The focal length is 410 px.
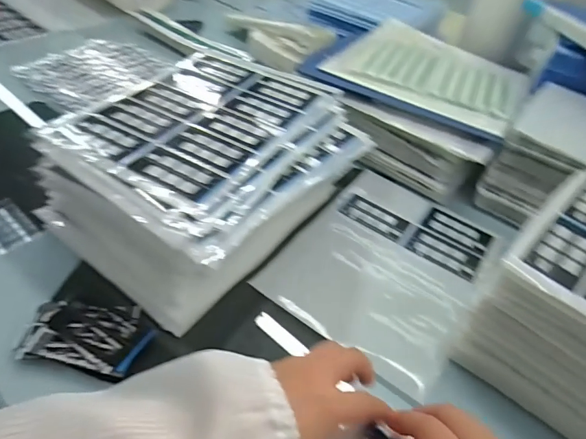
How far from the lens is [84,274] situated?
426 millimetres

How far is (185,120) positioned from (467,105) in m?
0.384

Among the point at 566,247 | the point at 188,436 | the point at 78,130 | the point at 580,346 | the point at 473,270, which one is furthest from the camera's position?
the point at 473,270

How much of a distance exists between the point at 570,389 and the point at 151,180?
1.328 ft

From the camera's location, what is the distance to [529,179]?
53.1 cm

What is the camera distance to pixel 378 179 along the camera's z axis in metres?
0.586

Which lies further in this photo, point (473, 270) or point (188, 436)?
point (473, 270)

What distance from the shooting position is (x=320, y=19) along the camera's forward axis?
0.830 metres

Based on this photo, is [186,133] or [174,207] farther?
[186,133]

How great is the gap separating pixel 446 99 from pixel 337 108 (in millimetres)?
172

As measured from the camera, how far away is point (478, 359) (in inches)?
15.38

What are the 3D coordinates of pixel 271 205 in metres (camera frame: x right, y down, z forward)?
(-0.020, -0.014, 0.398)

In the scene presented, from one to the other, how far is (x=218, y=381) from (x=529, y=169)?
18.65 inches

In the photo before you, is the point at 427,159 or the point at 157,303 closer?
the point at 157,303

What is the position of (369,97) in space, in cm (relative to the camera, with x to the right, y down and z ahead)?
(10.9, -17.5, 58.9)

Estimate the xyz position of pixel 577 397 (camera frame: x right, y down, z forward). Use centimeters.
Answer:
(23.5, 14.8, 33.9)

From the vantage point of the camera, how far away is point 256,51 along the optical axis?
2.630 feet

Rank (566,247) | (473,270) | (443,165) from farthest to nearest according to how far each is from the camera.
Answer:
(443,165) → (473,270) → (566,247)

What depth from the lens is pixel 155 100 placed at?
0.484 m

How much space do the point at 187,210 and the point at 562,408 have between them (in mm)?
367

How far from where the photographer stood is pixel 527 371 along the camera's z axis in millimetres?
361

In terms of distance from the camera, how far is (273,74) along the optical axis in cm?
56.2

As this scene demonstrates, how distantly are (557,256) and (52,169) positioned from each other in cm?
47.7
